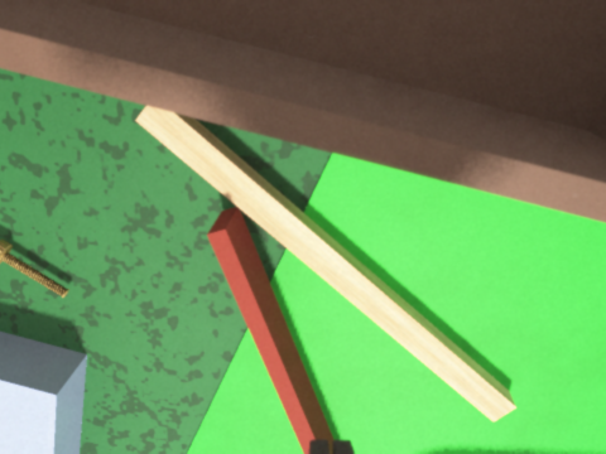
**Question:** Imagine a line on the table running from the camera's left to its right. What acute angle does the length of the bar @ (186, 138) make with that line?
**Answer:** 42°.

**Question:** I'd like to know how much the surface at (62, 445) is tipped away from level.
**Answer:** 90°.

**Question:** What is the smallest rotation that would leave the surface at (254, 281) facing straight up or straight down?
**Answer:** 88°.

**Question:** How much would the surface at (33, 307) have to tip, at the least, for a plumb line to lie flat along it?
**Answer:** 90°.

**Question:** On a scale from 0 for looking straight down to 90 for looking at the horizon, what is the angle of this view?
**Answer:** 24°.

